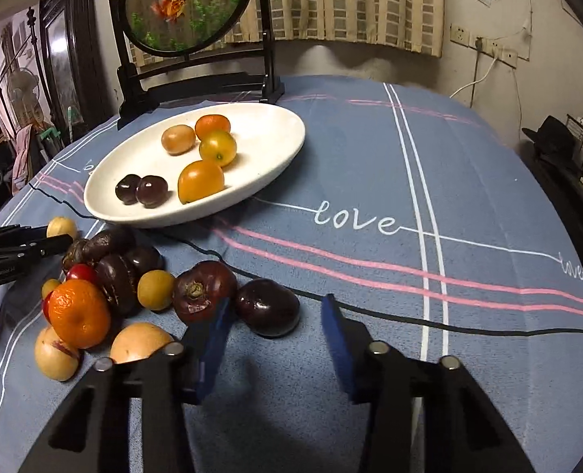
can see the dark plum	Yep
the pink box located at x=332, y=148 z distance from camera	Not in the image
